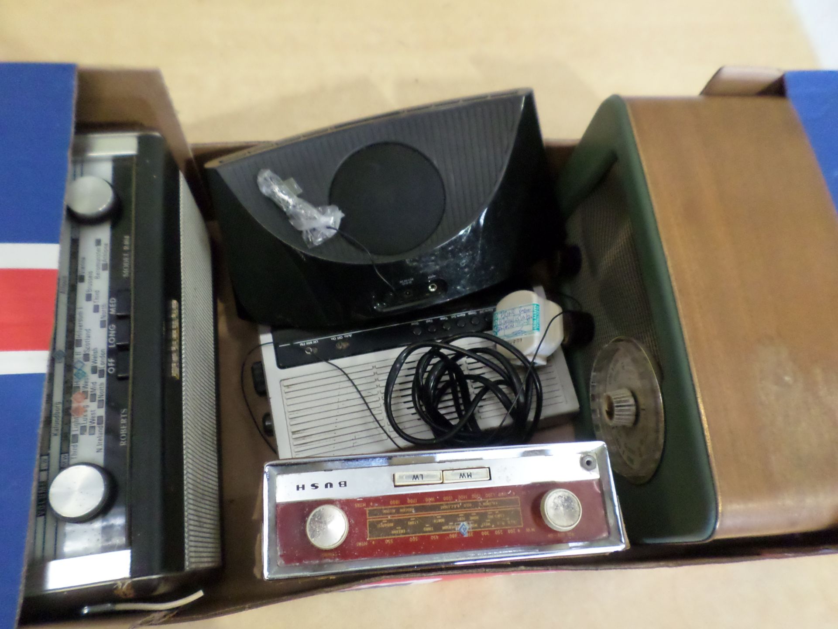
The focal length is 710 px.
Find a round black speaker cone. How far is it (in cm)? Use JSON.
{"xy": [388, 197], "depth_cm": 49.7}
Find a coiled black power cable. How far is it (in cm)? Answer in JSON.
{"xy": [456, 383], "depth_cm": 52.9}
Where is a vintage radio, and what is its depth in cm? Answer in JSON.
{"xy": [129, 388], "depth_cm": 43.1}
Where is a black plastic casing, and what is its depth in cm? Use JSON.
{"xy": [423, 272], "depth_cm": 49.7}
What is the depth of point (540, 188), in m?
0.530
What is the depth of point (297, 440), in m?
0.529
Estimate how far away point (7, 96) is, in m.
0.435
